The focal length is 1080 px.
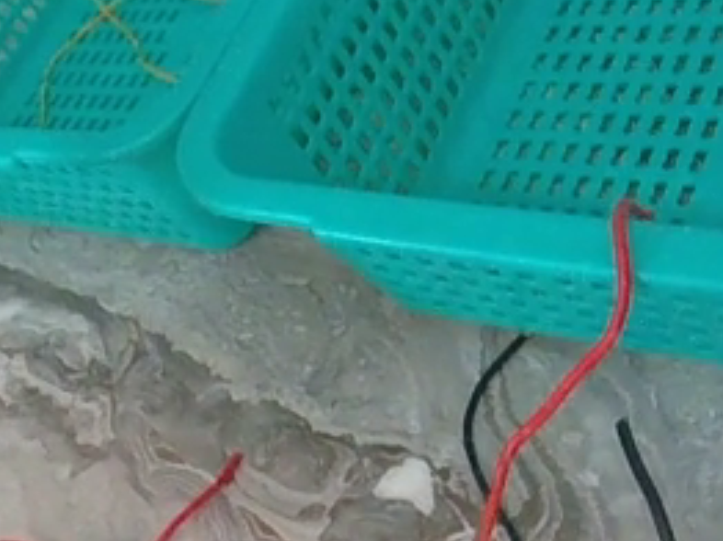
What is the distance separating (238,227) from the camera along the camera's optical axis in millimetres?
435

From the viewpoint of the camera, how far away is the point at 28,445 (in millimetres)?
419

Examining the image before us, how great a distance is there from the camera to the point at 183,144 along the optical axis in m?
0.33

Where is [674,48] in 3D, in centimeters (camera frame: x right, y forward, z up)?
(11.5, 43.1, 8.2)

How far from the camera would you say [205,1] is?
0.56 metres

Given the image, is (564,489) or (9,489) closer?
(564,489)

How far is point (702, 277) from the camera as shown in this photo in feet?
0.81

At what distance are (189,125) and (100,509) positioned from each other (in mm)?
151

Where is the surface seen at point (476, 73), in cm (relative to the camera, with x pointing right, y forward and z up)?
(4.3, 44.4, 7.7)

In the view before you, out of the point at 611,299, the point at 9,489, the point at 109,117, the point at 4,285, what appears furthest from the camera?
the point at 109,117

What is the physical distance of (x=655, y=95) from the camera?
420mm

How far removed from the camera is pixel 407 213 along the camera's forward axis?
285mm

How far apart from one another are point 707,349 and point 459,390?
0.263 feet

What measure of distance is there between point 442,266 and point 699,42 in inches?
6.43

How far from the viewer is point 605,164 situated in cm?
40.8

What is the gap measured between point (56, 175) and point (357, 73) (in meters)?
0.12

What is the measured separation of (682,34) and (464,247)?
0.672 ft

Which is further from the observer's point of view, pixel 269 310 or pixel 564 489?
pixel 269 310

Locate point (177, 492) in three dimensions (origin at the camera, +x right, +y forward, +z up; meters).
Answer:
(-0.067, 0.384, -0.081)

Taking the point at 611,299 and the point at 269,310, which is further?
the point at 269,310

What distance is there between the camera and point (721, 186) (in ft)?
1.27

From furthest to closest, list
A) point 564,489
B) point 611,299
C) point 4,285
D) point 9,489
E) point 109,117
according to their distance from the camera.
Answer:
point 109,117, point 4,285, point 9,489, point 564,489, point 611,299

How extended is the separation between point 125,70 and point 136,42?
1.8cm
